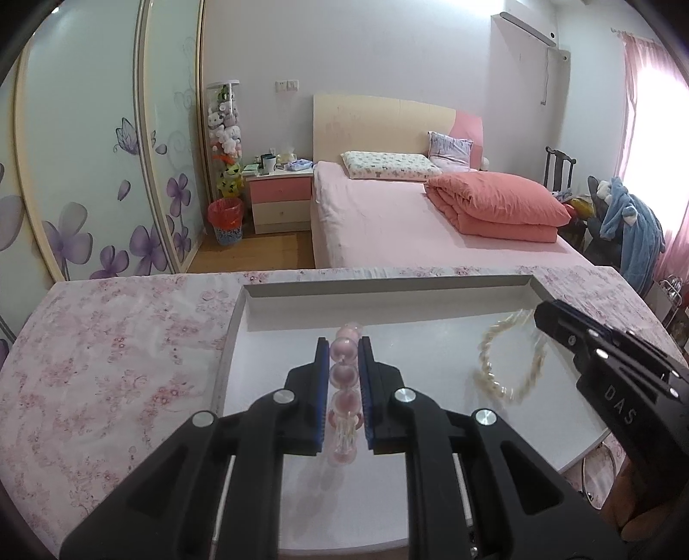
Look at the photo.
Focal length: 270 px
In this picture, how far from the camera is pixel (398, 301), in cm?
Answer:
approximately 25.0 cm
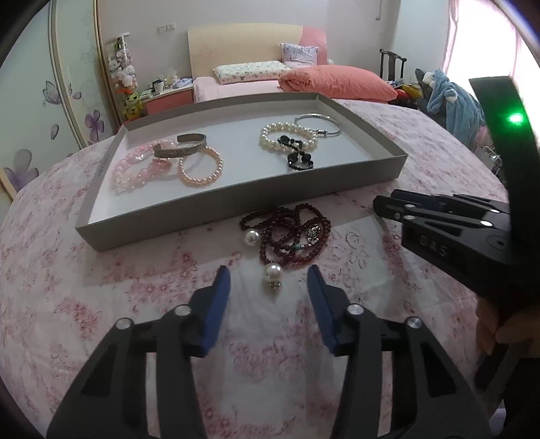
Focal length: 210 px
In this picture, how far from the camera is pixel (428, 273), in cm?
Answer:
approximately 13.2 cm
